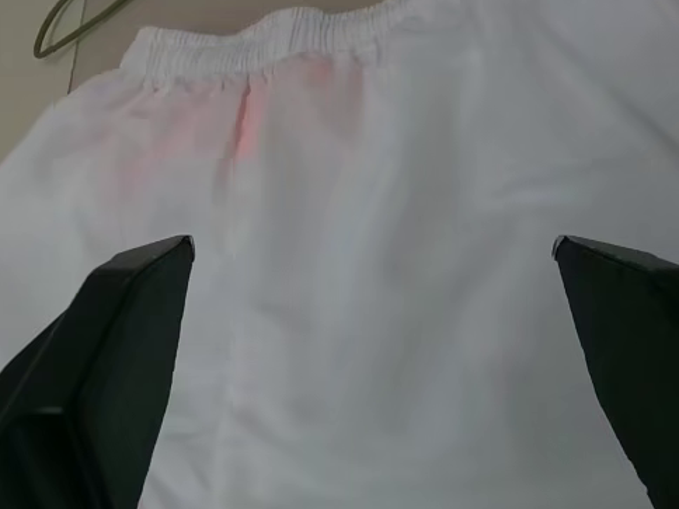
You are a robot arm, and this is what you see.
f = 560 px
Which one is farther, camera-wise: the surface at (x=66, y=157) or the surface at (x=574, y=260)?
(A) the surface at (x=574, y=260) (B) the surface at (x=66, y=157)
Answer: B
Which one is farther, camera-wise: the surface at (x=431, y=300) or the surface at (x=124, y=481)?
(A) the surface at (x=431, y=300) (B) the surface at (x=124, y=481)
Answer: A
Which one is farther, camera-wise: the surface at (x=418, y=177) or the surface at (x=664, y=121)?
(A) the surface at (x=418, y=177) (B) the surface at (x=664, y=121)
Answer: A
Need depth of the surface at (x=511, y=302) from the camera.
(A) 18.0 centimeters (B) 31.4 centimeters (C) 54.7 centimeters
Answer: A
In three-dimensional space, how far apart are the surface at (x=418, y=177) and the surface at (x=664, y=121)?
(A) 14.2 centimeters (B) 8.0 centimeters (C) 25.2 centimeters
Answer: B
